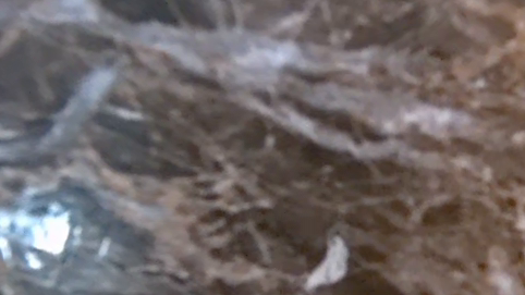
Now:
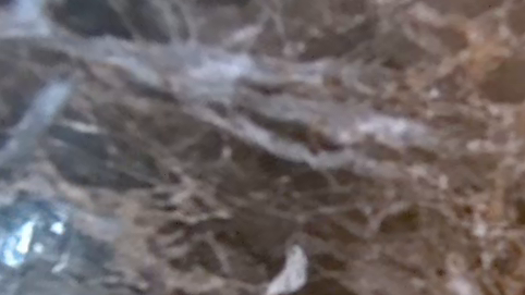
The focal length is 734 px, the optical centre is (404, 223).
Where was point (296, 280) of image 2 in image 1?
[337, 271]
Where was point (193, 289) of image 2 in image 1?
[233, 278]
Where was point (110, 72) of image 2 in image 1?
[156, 58]
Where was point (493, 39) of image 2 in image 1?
out of view
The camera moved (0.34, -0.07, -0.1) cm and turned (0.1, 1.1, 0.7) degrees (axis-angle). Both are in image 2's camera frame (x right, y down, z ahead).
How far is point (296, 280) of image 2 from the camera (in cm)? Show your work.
Match in image 1: (337, 271)
Lens distortion: small
With the camera's turn undone = (337, 271) rotated by (-0.1, -1.1, -0.7) degrees = (323, 273)
Disparity in x = 323 - 296 = 27 px
Pixels from centre = 323 - 404 = -81 px
Depth = (focal length * move right - pixels from centre * move ahead) / disparity = (734 * 0.34 - (-81) * (-0.1)) / 27 = (249.56 - 8.1) / 27 = 241.46 / 27 = 8.9 cm
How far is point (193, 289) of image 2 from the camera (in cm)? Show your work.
Match in image 1: (233, 278)
Lens distortion: small
With the camera's turn undone = (233, 278) rotated by (-0.1, -1.1, -0.7) degrees = (219, 282)
Disparity in x = 219 - 193 = 26 px
Pixels from centre = 219 - 404 = -185 px
Depth = (focal length * move right - pixels from centre * move ahead) / disparity = (734 * 0.34 - (-185) * (-0.1)) / 26 = (249.56 - 18.5) / 26 = 231.06 / 26 = 8.9 cm
